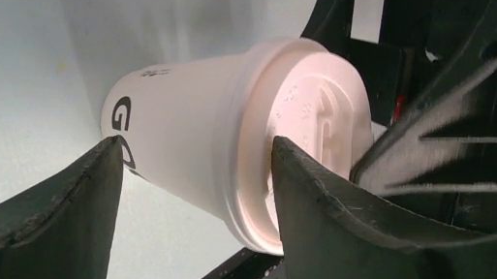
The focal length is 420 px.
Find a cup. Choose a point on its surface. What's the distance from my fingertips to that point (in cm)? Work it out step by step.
Where the fingertips would meet: pixel (195, 146), depth ~ 14.9 cm
Cup: pixel (203, 143), depth ~ 15.4 cm
Forward = object depth - fingertip depth = 15.4 - 14.9 = 0.5 cm
Right of the fingertips ~ 0.3 cm
Down from the fingertips ~ 0.0 cm
Total distance = sqrt(forward**2 + right**2 + down**2) = sqrt(0.5**2 + 0.3**2 + 0.0**2) = 0.6 cm
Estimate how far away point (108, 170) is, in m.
0.13
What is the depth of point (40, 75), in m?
0.20
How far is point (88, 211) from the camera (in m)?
0.10
